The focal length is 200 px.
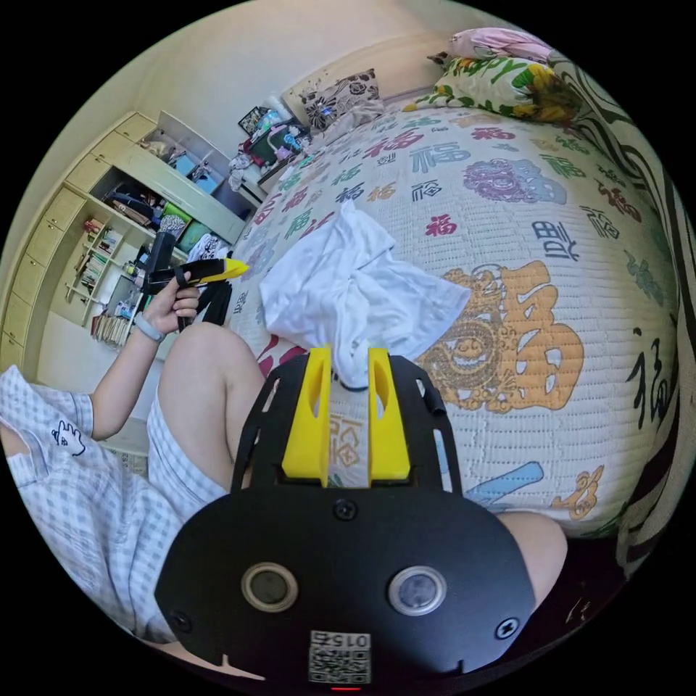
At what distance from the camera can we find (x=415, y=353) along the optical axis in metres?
0.22

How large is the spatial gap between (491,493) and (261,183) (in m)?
2.49

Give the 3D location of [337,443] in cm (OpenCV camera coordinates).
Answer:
(-1.5, 11.3, 23.9)

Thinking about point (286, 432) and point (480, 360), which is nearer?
point (286, 432)

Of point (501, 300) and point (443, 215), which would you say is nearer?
point (501, 300)

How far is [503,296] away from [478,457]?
0.17m

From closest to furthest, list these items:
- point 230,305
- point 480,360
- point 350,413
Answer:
1. point 480,360
2. point 350,413
3. point 230,305

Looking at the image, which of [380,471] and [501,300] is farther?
[501,300]

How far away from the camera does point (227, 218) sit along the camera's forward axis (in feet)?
6.88

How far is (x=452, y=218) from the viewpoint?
24.9 centimetres

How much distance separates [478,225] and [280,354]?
38.1 centimetres

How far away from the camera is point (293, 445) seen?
66 mm

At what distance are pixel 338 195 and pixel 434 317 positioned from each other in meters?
0.46

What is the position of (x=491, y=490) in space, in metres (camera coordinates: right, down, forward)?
(0.129, 0.124, 0.131)

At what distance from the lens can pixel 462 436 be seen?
16.8 cm

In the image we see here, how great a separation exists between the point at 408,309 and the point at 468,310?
7.3 centimetres

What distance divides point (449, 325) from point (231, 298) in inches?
26.02

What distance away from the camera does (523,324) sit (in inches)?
6.56

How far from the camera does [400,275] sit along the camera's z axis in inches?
10.30

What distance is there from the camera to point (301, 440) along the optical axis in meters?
0.07

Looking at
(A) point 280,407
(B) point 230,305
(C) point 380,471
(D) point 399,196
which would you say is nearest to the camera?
(C) point 380,471

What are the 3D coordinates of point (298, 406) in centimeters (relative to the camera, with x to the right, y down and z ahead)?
(-2.1, 2.2, 8.0)

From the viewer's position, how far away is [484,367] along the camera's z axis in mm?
179
